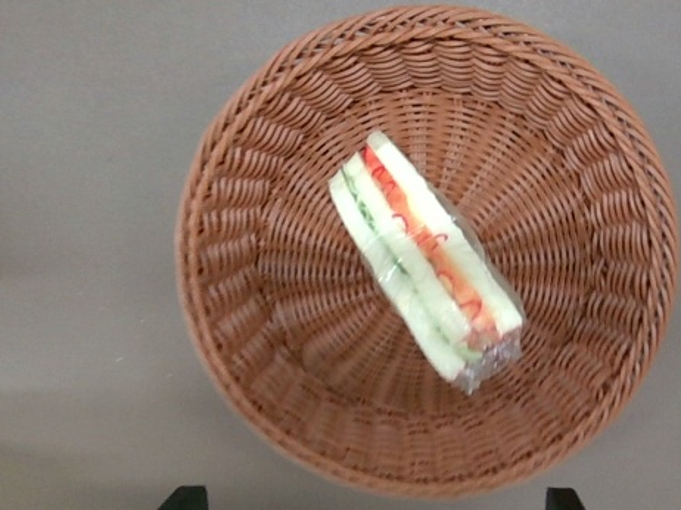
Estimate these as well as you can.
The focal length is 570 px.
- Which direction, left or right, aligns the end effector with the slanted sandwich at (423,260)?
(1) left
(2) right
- 2
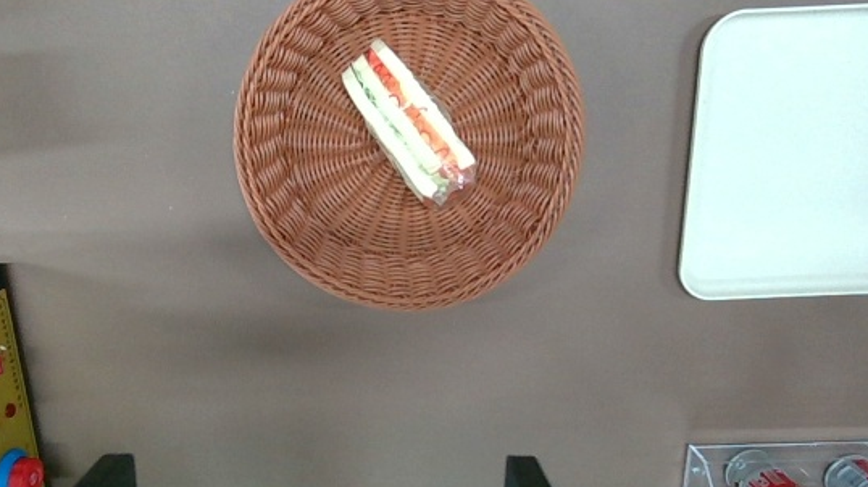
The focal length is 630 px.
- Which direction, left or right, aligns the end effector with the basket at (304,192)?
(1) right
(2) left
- 2
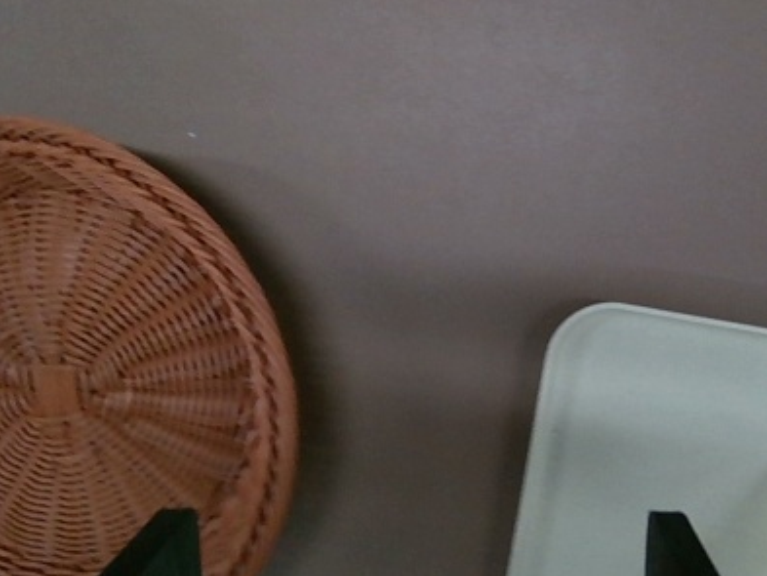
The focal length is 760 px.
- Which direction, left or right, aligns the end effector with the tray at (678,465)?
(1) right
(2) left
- 1
